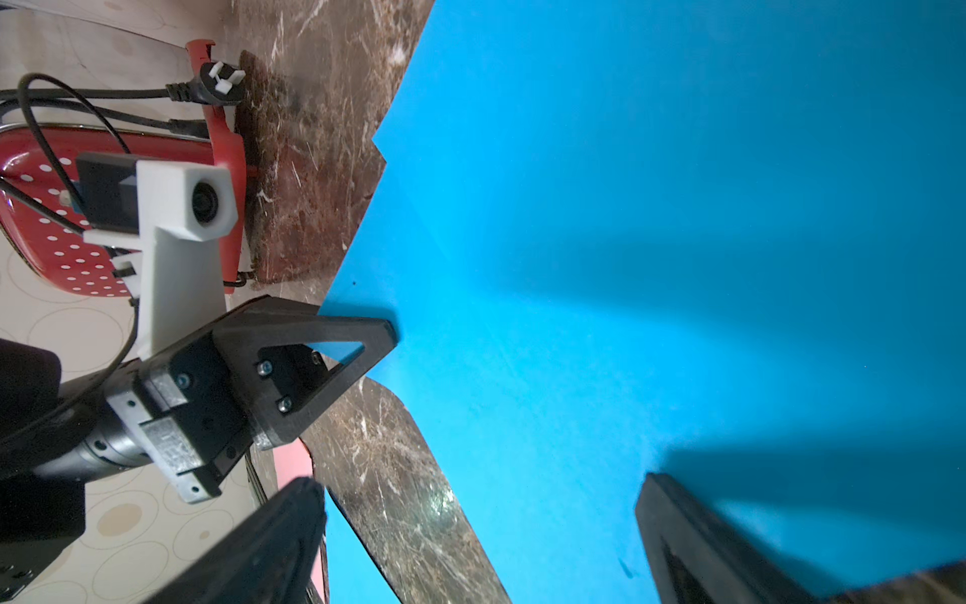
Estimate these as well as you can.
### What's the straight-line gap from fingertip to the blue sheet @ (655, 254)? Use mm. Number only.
77

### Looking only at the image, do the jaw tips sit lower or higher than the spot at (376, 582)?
higher

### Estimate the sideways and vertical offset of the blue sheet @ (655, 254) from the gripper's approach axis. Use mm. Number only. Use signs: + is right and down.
(45, -58)

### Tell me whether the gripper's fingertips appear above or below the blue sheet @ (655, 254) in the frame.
below

